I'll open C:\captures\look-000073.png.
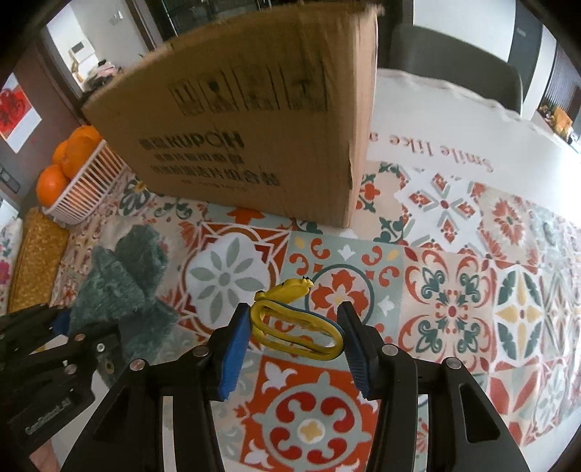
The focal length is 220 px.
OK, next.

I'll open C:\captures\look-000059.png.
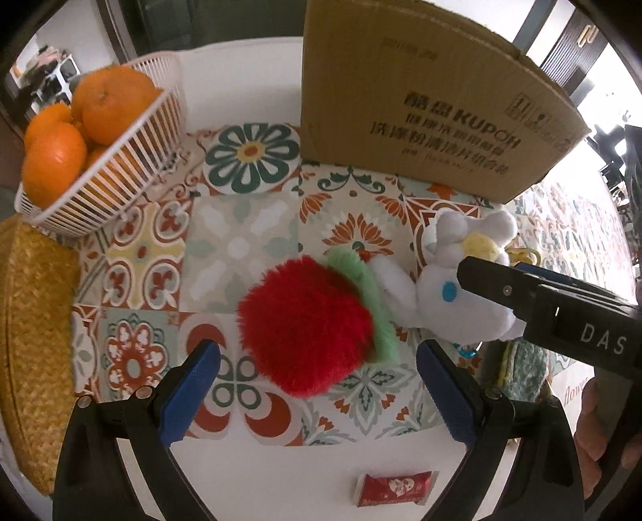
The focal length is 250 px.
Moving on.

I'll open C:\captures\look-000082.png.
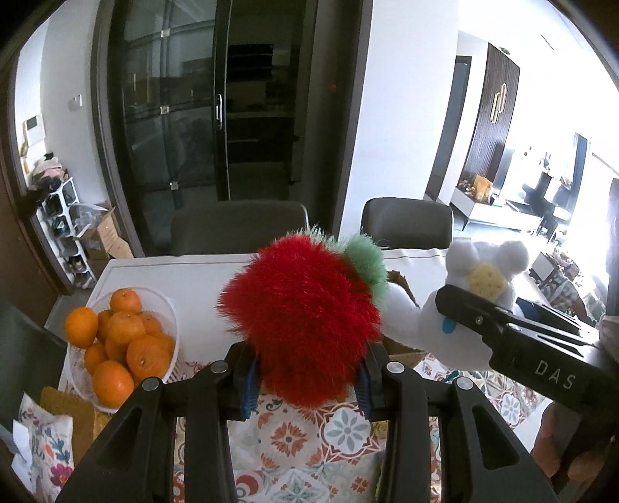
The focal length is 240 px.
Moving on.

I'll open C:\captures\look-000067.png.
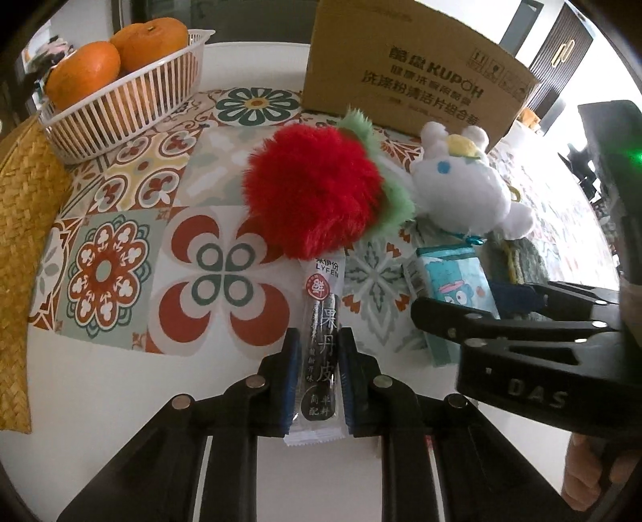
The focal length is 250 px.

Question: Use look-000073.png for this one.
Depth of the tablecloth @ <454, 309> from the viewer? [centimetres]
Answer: About 14 centimeters.

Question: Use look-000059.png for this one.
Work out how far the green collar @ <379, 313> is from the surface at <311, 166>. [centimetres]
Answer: About 15 centimeters.

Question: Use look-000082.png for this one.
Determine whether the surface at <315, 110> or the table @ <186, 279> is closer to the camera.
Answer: The table @ <186, 279>.

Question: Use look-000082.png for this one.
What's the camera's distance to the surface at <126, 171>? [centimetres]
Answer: About 115 centimeters.

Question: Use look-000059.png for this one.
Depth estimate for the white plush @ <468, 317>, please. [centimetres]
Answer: About 13 centimeters.

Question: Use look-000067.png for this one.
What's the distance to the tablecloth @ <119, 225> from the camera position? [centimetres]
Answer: About 14 centimeters.

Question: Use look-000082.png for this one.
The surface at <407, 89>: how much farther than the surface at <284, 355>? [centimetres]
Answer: About 92 centimeters.

